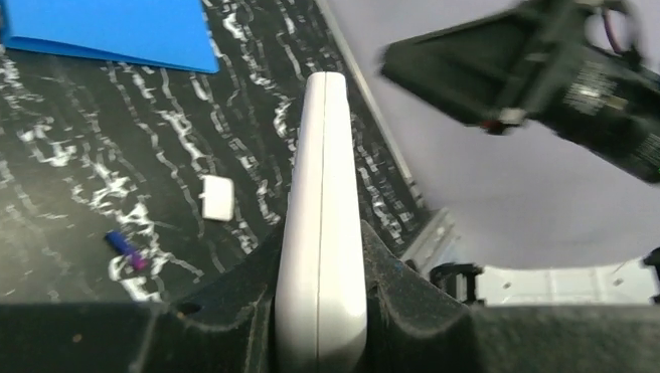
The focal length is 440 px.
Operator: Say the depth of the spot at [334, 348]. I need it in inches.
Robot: Roughly 3.0 in.
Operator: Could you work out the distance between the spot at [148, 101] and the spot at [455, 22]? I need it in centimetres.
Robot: Roughly 52.3 cm in a straight line.
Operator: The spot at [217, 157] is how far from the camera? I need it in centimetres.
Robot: Roughly 50.6 cm.
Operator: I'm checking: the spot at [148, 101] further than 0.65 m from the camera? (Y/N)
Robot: N.
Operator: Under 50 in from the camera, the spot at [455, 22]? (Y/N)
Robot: Y.
